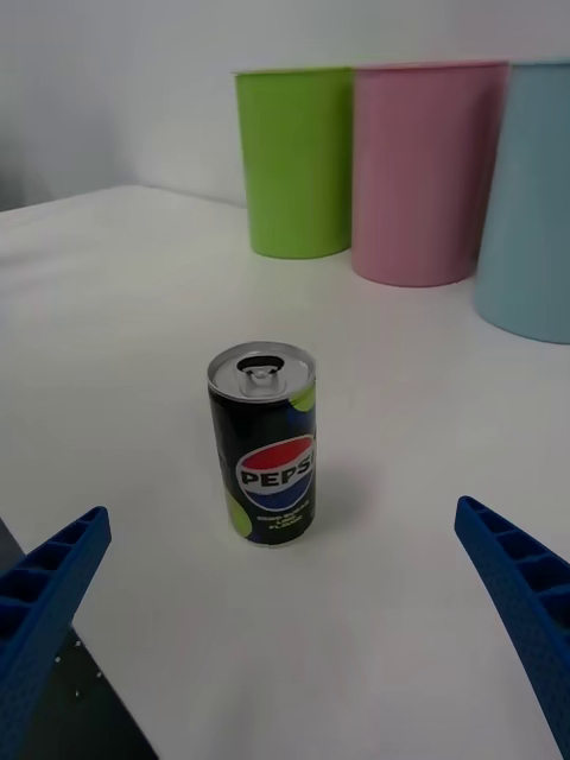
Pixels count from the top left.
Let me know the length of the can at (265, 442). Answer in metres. roughly 0.111 metres
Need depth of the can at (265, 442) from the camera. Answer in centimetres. roughly 21.7 centimetres
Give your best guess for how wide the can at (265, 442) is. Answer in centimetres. roughly 5.0 centimetres
